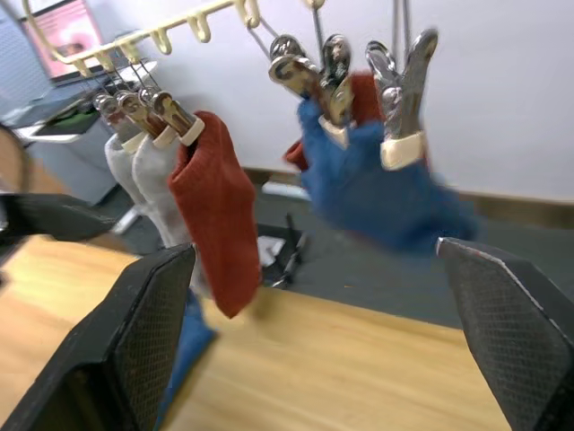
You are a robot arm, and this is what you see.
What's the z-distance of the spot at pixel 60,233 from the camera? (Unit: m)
Estimated at 0.190 m.
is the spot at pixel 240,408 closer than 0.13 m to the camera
no
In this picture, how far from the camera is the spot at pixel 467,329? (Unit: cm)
Roughly 9.2 cm.
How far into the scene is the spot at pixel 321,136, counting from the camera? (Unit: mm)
Looks like 184 mm.
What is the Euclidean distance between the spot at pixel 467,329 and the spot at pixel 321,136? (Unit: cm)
approx 12.1 cm
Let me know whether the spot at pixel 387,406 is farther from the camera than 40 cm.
no
